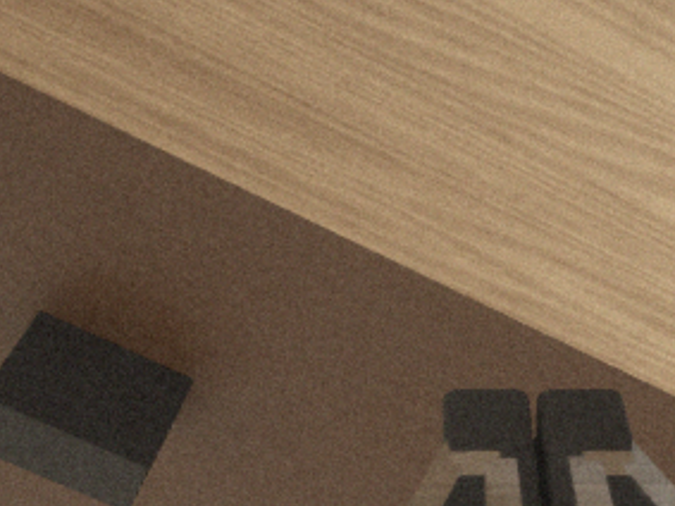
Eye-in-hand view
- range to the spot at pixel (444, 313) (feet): 7.1
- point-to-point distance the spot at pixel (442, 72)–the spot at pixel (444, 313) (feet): 5.5
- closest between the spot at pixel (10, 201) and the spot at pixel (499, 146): spot at pixel (499, 146)
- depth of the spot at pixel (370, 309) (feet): 7.4
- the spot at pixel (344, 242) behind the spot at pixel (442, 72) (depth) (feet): 5.2
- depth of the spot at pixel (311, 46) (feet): 1.7
